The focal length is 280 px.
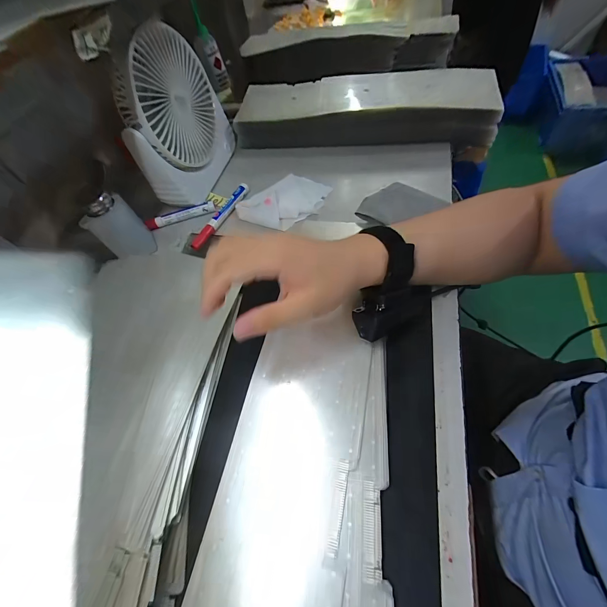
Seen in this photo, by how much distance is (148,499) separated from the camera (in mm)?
234

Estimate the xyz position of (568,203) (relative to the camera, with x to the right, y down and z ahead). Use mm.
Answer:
(247, -93, 262)

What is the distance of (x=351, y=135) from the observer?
1.562 ft

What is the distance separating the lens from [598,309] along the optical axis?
1.792 feet

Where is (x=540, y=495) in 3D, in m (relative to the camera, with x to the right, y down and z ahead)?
(0.256, 0.207, 0.304)

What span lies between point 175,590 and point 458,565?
0.22 metres

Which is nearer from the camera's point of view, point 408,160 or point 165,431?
point 165,431

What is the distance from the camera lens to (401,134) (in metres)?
0.46

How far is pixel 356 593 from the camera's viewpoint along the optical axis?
19.7 cm

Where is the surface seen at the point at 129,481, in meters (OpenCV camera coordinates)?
(-0.144, 0.147, 0.232)

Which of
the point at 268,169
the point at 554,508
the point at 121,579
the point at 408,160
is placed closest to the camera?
the point at 121,579

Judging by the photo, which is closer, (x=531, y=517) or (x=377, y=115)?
(x=531, y=517)

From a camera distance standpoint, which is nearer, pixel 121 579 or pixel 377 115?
pixel 121 579

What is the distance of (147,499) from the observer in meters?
0.23

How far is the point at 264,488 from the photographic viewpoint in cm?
24.0

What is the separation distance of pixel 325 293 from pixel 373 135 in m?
0.38

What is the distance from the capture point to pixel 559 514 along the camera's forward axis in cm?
28.2

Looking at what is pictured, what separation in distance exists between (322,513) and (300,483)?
0.087 ft

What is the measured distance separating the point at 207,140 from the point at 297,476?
1.625 feet

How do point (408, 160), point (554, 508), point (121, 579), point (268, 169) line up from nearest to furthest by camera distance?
point (121, 579)
point (554, 508)
point (408, 160)
point (268, 169)

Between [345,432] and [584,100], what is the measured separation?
2.81 m

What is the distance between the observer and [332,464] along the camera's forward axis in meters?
0.24

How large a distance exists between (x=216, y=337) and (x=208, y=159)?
0.33 meters
